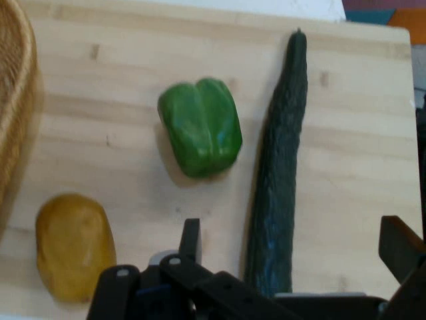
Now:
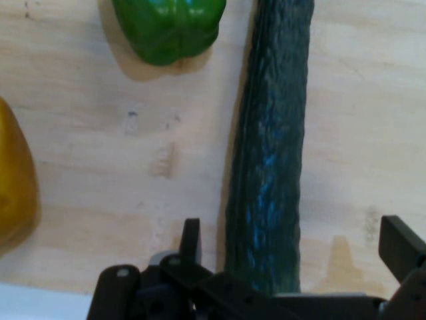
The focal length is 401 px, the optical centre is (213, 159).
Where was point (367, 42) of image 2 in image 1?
[335, 160]
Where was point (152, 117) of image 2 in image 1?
[191, 212]
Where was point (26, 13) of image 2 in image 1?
[107, 142]
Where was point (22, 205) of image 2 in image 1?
hidden
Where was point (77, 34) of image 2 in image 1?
[141, 156]
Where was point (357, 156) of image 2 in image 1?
[331, 239]
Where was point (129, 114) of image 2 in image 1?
[176, 210]
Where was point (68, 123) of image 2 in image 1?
[136, 216]
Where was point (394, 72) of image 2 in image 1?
[355, 181]
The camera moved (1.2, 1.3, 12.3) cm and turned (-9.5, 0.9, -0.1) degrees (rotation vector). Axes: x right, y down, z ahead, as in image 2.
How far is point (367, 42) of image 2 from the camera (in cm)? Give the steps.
Same point in image 1: (335, 160)
Lens distortion: small
Corrected for the turn = (335, 160) rotated by (9.5, -0.9, 0.1) degrees = (330, 93)
Shift in y = 93 - 42 = 51 px
Pixels from centre = 93 - 159 = -66 px
Depth = (focal length * move down - pixels from centre * move ahead) / shift = (401 * 1.3 - (-66) * 12.3) / 51 = (521.3 - (-811.8)) / 51 = 1333.1 / 51 = 26.1 cm
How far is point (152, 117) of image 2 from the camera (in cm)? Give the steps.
Same point in image 1: (191, 212)
Lens distortion: small
Corrected for the turn = (191, 212) rotated by (9.5, -0.9, 0.1) degrees = (185, 145)
Shift in x = 185 - 152 = 33 px
Pixels from centre = 185 - 213 = -28 px
Depth = (focal length * move right - pixels from centre * move ahead) / shift = (401 * 1.2 - (-28) * 12.3) / 33 = (481.2 - (-344.4)) / 33 = 825.6 / 33 = 25.0 cm
